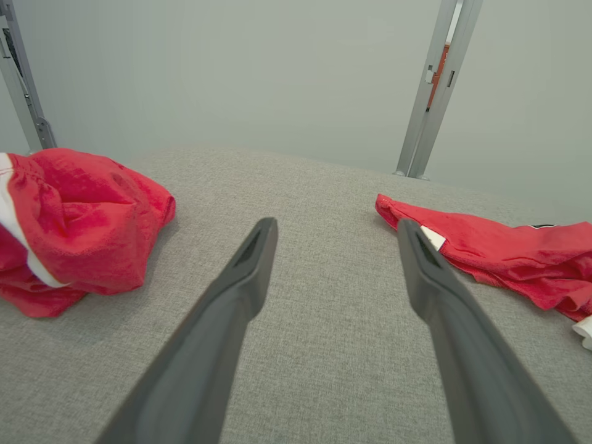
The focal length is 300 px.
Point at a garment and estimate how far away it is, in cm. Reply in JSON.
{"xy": [49, 217], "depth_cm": 17.3}
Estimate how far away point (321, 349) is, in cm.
20.7
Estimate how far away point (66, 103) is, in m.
0.799
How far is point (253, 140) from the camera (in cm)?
80.4
